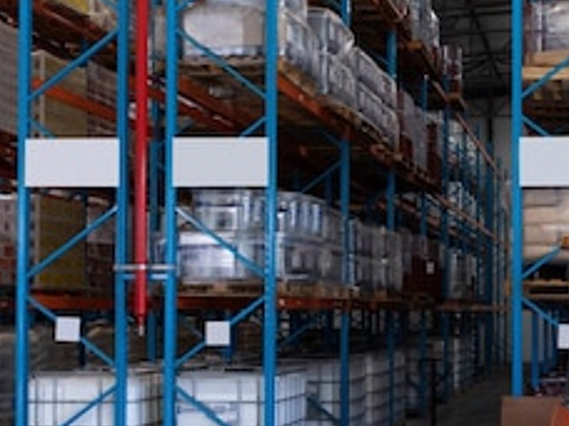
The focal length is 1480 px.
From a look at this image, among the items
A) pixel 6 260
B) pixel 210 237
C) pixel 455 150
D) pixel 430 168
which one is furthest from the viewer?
pixel 455 150

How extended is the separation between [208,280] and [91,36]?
4648mm

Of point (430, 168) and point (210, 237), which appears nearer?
point (210, 237)

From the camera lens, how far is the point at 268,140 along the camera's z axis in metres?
10.4

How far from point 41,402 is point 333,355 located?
5.19 m

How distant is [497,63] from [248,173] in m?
27.8

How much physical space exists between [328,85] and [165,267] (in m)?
2.64

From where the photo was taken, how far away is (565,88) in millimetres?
12252

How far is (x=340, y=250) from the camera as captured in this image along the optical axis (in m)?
13.6

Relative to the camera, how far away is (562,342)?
30.7 ft

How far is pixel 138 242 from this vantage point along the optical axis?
34.3 ft

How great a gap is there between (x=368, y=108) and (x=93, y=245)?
3342mm

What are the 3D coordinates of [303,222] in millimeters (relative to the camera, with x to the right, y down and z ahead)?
(158, 82, 12313)

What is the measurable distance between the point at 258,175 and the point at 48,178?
1.48 m

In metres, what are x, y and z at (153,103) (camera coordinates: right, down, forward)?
(-1.17, -0.99, 13.38)

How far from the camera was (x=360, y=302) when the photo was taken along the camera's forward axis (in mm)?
14259

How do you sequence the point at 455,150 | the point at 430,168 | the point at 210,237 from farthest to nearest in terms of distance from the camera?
the point at 455,150, the point at 430,168, the point at 210,237

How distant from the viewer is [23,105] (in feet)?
34.6

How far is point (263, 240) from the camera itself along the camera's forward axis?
11499 millimetres

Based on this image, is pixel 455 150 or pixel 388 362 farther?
pixel 455 150

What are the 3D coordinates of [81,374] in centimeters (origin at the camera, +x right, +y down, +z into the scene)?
(-143, 115, 1060)

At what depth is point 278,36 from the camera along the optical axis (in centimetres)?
1082
